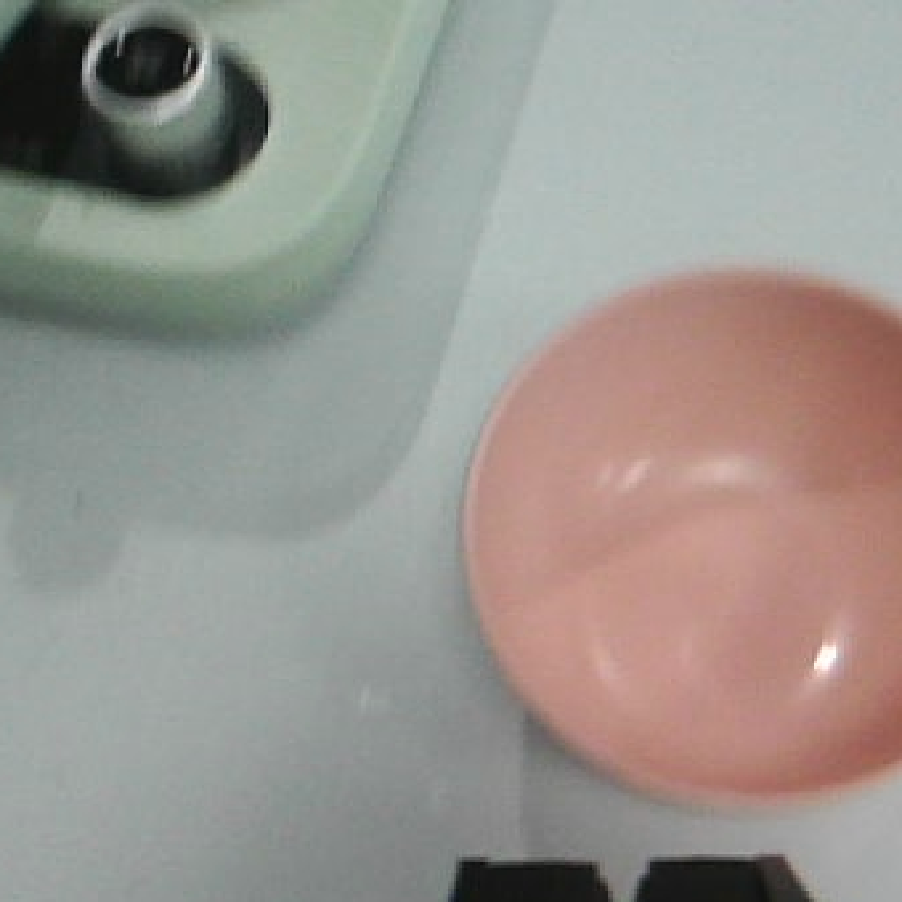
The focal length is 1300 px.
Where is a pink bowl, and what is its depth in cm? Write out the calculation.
Location: (752, 502)
Opposite edges: (627, 296), (866, 775)
Size in pixels = sqrt((866 - 627)**2 + (775 - 296)**2) = 535 px
Real size ~ 14.3 cm
Distance = focal length * real size / size in pixels = 1300 * 14.3 / 535 = 34.7 cm
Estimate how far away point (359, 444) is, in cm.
37.9
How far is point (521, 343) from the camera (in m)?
0.39
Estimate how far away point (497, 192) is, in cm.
41.6
